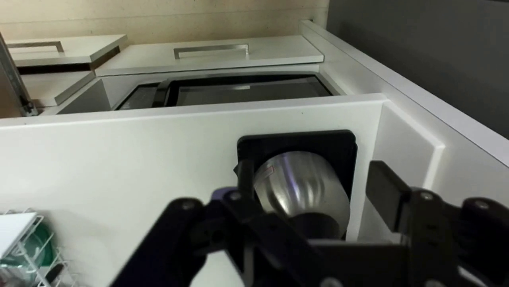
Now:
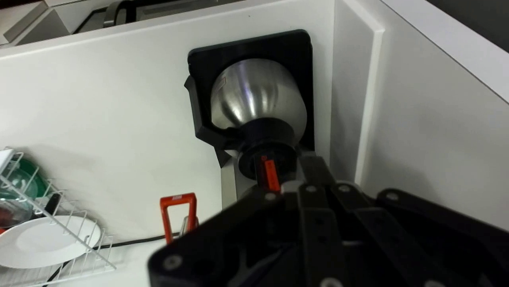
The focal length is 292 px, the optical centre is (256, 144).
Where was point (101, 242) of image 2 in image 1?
out of view
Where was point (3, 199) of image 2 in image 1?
[3, 265]
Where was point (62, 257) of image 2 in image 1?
out of view
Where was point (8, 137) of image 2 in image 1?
[33, 199]
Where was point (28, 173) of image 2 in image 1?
[39, 238]
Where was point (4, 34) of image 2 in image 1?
[55, 97]
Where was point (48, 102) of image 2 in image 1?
[87, 169]
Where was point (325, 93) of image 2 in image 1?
[361, 190]
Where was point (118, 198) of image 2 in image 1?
hidden
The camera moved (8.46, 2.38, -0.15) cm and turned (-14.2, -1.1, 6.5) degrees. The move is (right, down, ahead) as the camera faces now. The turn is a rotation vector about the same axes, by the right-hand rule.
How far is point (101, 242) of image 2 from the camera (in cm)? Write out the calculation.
In image 1: out of view, so can't triangulate
Depth: about 84.2 cm
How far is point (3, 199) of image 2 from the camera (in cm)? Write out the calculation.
In image 1: (3, 265)
Lens distortion: small
Corrected for the turn = (3, 265) rotated by (14.2, 1.1, -6.5) degrees = (41, 210)
Disparity in x = 41 - 3 = 38 px
Pixels from centre = 41 - 256 = -215 px
Depth = (focal length * move right - pixels from centre * move ahead) / disparity = (292 * 8.46 - (-215) * (-0.15)) / 38 = (2470.32 - 32.25) / 38 = 2438.07 / 38 = 64.2 cm
